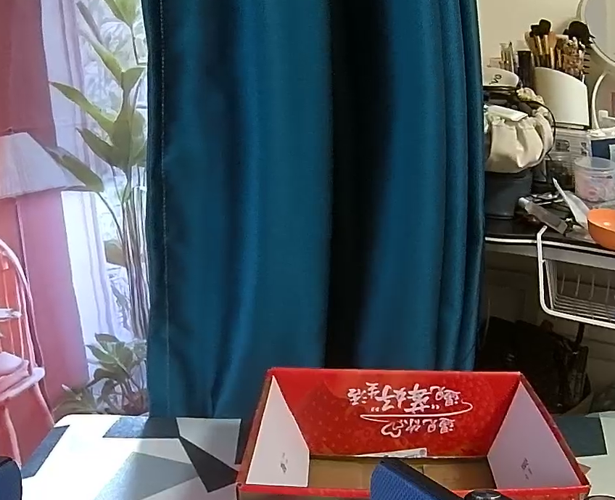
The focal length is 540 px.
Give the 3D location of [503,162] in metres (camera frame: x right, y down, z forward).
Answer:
(0.304, -0.139, 0.794)

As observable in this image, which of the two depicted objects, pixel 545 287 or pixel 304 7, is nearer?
pixel 304 7

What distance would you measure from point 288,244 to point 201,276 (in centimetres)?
11.4

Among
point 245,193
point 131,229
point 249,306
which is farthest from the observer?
point 131,229

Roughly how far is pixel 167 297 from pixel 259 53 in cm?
31.7

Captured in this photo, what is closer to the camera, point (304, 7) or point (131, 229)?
point (304, 7)

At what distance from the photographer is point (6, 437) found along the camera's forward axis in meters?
0.888

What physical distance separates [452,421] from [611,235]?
343mm

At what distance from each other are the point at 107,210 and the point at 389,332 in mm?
678

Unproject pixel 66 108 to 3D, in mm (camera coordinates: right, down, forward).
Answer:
(-460, -295, 979)

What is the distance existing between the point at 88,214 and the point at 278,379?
2.133ft

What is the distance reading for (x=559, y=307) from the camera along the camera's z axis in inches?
30.83

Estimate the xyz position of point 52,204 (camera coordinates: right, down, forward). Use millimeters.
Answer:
(-486, -100, 971)

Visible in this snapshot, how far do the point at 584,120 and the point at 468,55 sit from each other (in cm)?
45.8

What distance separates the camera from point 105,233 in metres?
1.094

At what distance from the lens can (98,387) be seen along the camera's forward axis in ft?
3.590

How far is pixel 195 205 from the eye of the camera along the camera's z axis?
621 millimetres

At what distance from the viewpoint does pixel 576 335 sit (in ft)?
3.737

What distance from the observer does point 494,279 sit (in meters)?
1.240

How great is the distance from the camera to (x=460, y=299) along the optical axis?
2.503 feet

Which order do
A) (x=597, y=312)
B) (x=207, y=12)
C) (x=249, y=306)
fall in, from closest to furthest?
1. (x=207, y=12)
2. (x=249, y=306)
3. (x=597, y=312)

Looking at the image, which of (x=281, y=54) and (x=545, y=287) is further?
(x=545, y=287)

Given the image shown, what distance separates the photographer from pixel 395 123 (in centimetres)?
63.9
